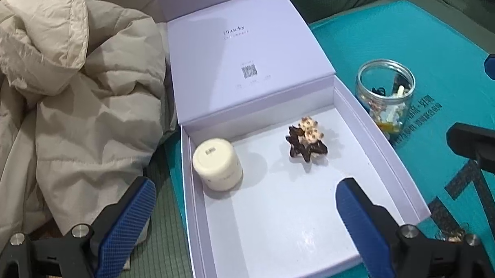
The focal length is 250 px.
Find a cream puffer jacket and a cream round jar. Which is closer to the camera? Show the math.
Cream puffer jacket: at (51, 95), depth ≈ 24.3 cm
Cream round jar: at (216, 163), depth ≈ 27.5 cm
Compare the depths: 24.3 < 27.5
Closer to the camera: cream puffer jacket
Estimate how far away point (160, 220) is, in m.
0.30
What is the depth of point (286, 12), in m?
0.39
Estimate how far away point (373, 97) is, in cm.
25.8
